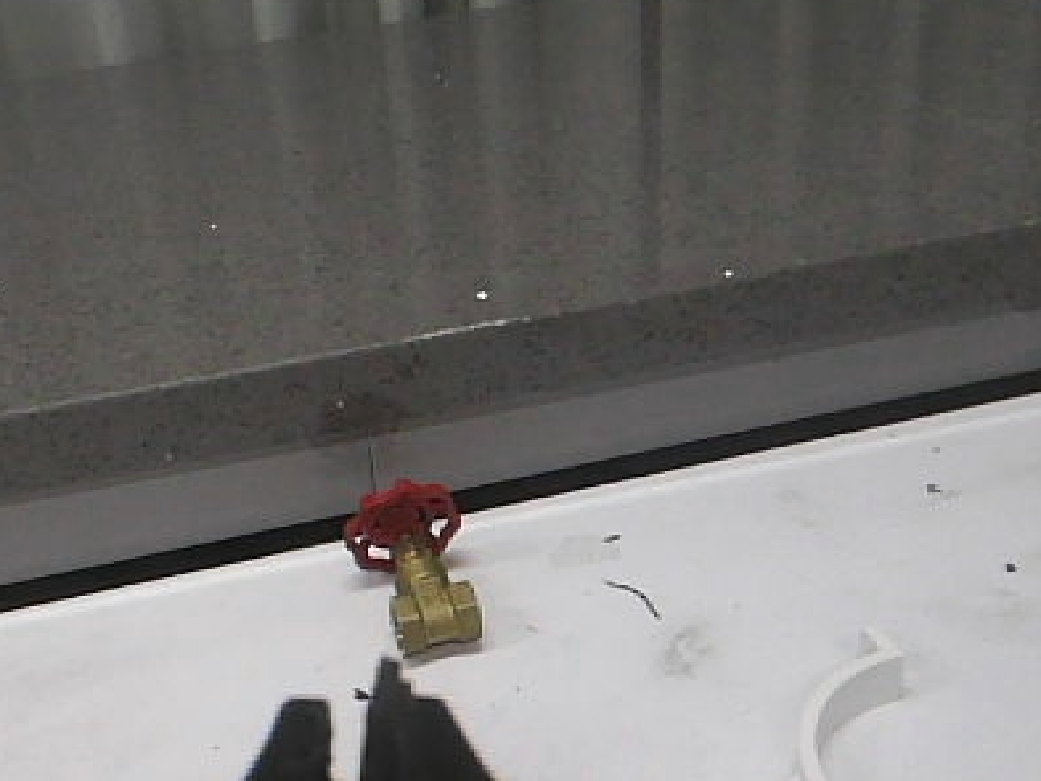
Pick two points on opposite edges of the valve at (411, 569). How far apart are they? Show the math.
True size ≈ 7.2 cm
Edges: (393, 486), (428, 647)
Size in the image = √((428 - 393)² + (647 - 486)²) = 165 px
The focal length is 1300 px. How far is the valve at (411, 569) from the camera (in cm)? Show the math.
Distance from the camera = focal length × true size / size in the image = 1300 × 7.2 / 165 = 56.7 cm
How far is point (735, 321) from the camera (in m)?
0.59
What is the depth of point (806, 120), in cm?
75.6
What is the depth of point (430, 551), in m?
0.55
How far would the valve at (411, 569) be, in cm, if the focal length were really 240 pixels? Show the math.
Distance from the camera = focal length × true size / size in the image = 240 × 7.2 / 165 = 10.5 cm
